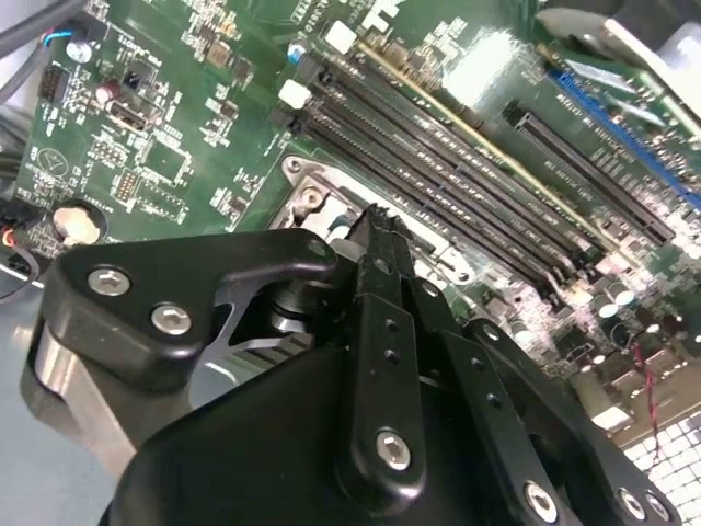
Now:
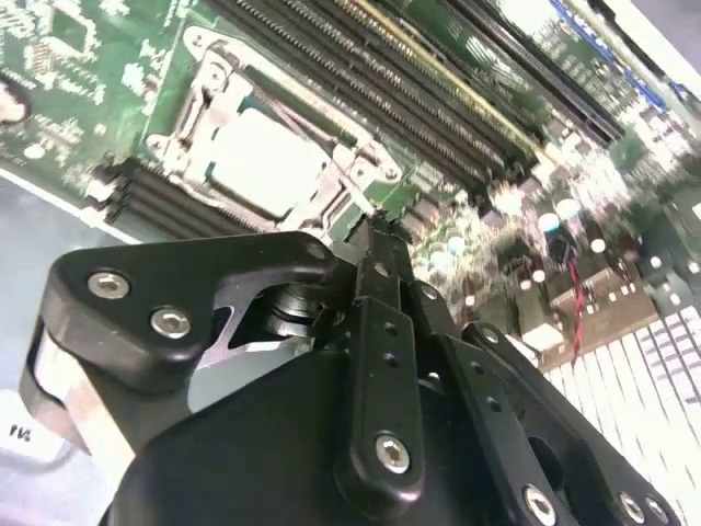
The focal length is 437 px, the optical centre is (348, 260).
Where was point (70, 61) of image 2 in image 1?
[159, 187]
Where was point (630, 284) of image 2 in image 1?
[681, 359]
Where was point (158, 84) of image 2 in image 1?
[246, 205]
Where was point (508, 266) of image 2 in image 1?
[571, 354]
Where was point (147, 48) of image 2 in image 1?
[241, 175]
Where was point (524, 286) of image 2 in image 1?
[584, 370]
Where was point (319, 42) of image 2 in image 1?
[411, 167]
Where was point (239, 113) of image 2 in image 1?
[329, 230]
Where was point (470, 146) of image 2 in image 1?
[538, 248]
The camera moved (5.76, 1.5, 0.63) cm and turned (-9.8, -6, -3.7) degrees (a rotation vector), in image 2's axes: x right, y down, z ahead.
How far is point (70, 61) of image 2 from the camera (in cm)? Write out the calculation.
In image 1: (159, 187)
Lens distortion: small
Without the rotation = (159, 187) rotated by (9.8, 6, 3.7) degrees = (211, 101)
Disparity in x = 211 - 70 = 141 px
Pixels from centre = 211 - 348 = -137 px
Depth = (focal length · move right - pixels from centre · move ahead) / disparity = (437 · 5.76 - (-137) · 0.63) / 141 = (2517.12 - (-86.31)) / 141 = 2603.43 / 141 = 18.5 cm
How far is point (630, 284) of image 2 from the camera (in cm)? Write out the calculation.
In image 1: (681, 359)
Lens distortion: small
Without the rotation = (681, 359) rotated by (9.8, 6, 3.7) degrees = (743, 312)
Disparity in x = 743 - 630 = 113 px
Pixels from centre = 743 - 348 = 395 px
Depth = (focal length · move right - pixels from centre · move ahead) / disparity = (437 · 5.76 - 395 · 0.63) / 113 = (2517.12 - 248.85) / 113 = 2268.27 / 113 = 20.1 cm
